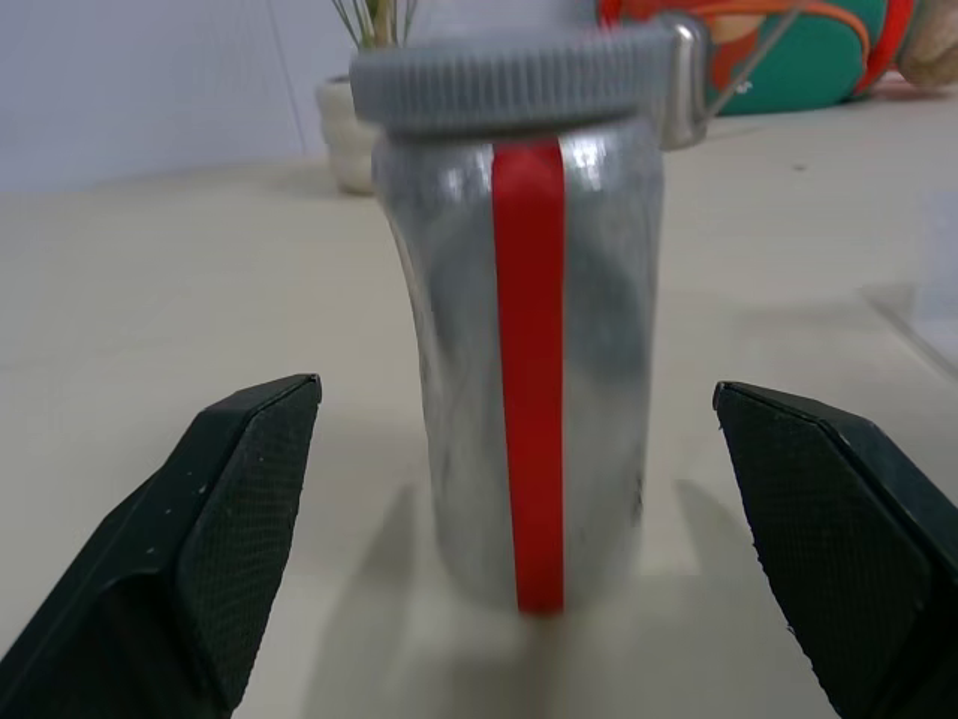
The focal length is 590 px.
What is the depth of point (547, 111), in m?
0.073
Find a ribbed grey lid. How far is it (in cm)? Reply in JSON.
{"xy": [550, 78], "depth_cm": 7.2}
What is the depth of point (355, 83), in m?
0.082
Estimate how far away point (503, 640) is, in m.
0.109
